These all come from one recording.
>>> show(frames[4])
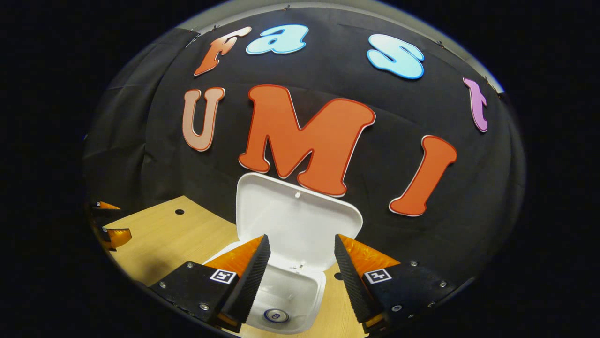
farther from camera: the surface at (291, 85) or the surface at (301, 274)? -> surface at (291, 85)
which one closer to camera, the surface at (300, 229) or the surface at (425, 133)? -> surface at (300, 229)
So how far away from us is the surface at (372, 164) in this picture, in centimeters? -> 35.6
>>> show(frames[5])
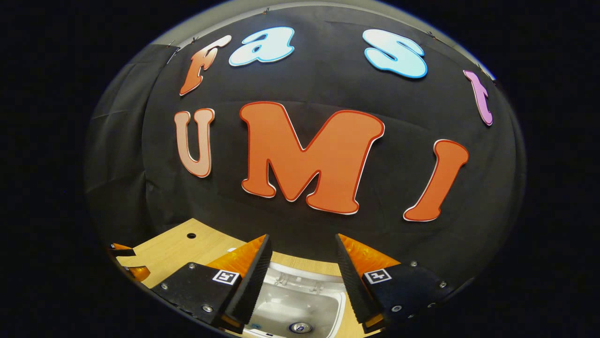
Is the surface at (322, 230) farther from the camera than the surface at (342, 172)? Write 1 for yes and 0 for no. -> 1
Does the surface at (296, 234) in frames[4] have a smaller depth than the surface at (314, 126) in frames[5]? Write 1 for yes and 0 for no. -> 1
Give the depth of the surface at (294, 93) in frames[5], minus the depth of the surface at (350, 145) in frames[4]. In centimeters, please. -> -5.6
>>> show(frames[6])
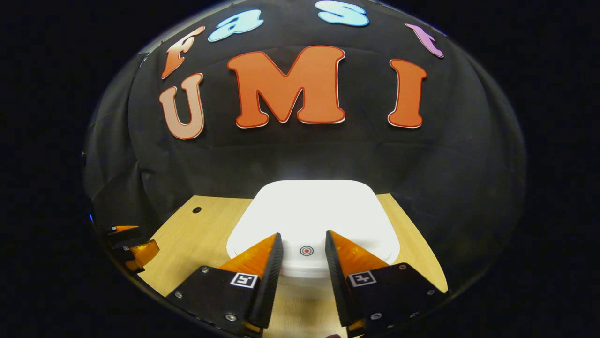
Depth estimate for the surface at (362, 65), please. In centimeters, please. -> 29.2
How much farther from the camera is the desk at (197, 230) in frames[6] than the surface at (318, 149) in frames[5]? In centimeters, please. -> 15.1
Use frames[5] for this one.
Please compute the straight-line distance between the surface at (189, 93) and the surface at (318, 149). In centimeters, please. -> 51.2
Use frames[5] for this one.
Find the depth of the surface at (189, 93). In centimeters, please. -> 34.8
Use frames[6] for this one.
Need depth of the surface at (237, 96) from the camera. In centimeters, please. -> 39.6
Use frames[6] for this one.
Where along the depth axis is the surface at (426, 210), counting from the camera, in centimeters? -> 50.8
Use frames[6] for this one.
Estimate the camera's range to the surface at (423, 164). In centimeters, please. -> 45.2
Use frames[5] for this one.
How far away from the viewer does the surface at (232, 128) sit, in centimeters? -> 35.7
